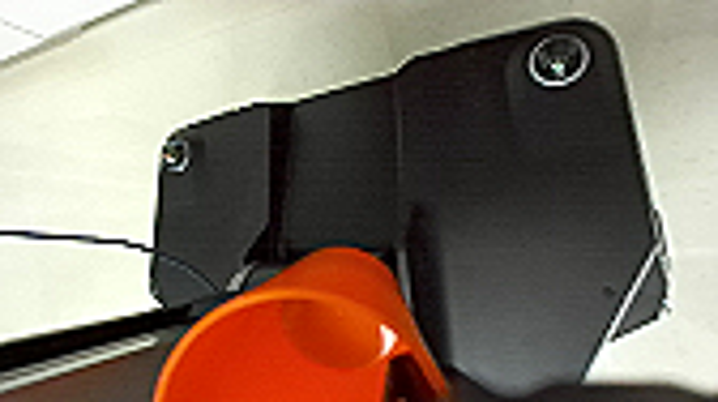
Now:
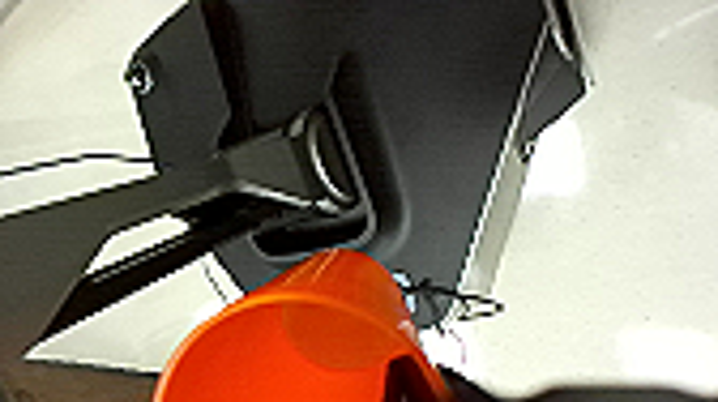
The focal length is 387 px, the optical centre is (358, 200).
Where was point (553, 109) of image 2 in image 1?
[625, 324]
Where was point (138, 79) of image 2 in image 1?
[173, 156]
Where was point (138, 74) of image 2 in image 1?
[174, 152]
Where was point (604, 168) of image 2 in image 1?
hidden
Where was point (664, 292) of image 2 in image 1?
out of view
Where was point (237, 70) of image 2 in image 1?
[286, 180]
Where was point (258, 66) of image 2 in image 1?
[310, 183]
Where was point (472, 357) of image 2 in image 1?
out of view
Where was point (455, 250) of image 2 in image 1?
out of view
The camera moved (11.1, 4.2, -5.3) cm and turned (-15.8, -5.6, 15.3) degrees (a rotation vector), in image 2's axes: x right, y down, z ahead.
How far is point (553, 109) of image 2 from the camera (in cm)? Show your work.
Match in image 1: (625, 324)
Lens distortion: small
Corrected for the turn = (625, 324) rotated by (15.8, 5.6, -15.3) degrees = (688, 137)
Shift in x = 688 − 553 = 135 px
Pixels from centre = 688 − 358 = 330 px
Depth = (focal length × move right − pixels from centre × move ahead) ÷ shift = (387 × 11.1 − 330 × (-5.3)) ÷ 135 = (4295.7 − (-1749)) ÷ 135 = 6044.7 ÷ 135 = 44.8 cm
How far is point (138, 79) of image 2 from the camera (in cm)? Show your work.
Match in image 1: (173, 156)
Lens distortion: small
Corrected for the turn = (173, 156) rotated by (15.8, 5.6, -15.3) degrees = (190, 95)
Shift in x = 190 − 138 = 52 px
Pixels from centre = 190 − 358 = -168 px
Depth = (focal length × move right − pixels from centre × move ahead) ÷ shift = (387 × 11.1 − (-168) × (-5.3)) ÷ 52 = (4295.7 − 890.4) ÷ 52 = 3405.3 ÷ 52 = 65.5 cm
